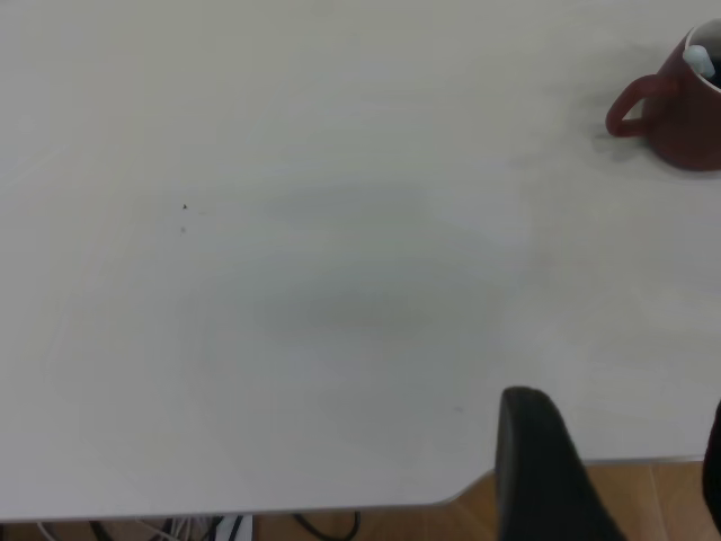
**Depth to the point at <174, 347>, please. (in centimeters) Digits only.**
49.2

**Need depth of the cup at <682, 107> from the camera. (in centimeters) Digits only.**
49.6

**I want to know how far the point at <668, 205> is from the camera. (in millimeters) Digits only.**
534

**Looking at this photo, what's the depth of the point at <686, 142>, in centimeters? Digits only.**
51.8

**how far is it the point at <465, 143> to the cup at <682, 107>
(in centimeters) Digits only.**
15.9

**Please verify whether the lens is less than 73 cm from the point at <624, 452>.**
yes

